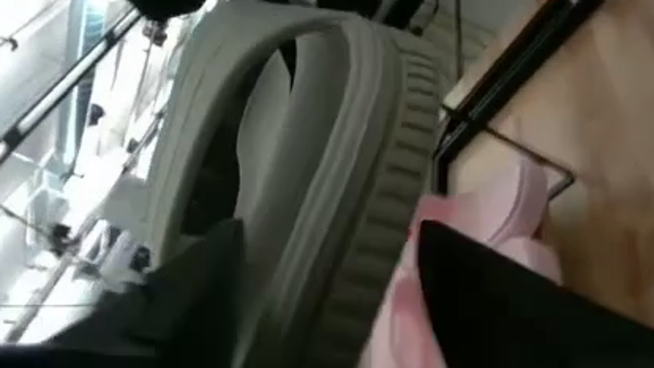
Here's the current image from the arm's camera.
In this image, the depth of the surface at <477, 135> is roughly 72.6cm.
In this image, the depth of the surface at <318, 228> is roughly 9.7cm.
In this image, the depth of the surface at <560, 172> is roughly 51.7cm.
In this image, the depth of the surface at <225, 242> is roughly 9.1cm.
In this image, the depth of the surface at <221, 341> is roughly 8.4cm.
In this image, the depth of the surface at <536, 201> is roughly 41.4cm.
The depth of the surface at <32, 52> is 370.2cm.
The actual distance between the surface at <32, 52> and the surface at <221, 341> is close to 438.6cm.
